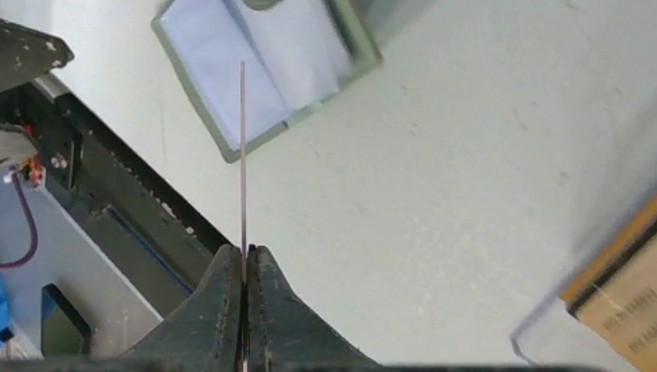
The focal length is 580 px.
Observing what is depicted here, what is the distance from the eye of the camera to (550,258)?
0.271 m

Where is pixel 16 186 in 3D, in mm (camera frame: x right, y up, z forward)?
(-331, 0, 574)

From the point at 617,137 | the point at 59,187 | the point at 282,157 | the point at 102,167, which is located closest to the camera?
the point at 617,137

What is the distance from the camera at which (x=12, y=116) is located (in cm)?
49.0

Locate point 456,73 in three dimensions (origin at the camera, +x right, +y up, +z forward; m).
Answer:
(0.054, 0.049, 0.262)

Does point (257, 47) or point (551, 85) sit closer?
point (551, 85)

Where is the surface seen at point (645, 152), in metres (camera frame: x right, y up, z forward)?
(0.116, 0.012, 0.232)

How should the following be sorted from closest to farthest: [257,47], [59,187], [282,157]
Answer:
[257,47] < [282,157] < [59,187]

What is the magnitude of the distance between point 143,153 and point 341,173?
18.4 centimetres

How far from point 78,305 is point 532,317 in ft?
1.612

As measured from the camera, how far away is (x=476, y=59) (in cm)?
25.5

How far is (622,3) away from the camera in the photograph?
0.217 meters

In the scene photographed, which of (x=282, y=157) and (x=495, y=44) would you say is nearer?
(x=495, y=44)

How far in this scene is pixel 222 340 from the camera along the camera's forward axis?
0.083 metres

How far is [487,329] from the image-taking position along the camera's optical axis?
0.306 m

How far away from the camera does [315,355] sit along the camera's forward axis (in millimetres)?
79

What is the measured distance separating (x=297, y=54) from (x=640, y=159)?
14.9 cm

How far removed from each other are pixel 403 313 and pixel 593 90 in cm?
15.9

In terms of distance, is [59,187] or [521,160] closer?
[521,160]

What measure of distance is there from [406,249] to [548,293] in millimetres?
72

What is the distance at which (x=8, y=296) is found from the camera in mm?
742

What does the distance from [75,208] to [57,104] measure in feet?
0.340

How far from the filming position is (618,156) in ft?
0.782
